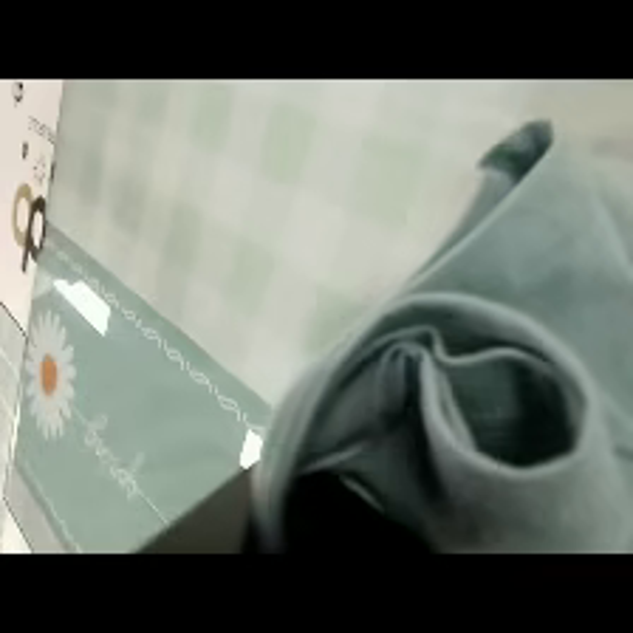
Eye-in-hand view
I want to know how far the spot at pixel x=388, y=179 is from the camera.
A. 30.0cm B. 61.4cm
A
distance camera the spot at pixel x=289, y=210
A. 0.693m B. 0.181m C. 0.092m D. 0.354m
D
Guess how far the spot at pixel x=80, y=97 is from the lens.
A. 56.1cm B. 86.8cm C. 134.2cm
A
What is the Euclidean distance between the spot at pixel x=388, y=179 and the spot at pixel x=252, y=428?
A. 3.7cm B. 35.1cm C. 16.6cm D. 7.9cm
C
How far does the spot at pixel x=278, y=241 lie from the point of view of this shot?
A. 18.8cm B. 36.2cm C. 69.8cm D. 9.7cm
B
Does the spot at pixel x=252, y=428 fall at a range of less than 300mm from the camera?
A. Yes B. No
B
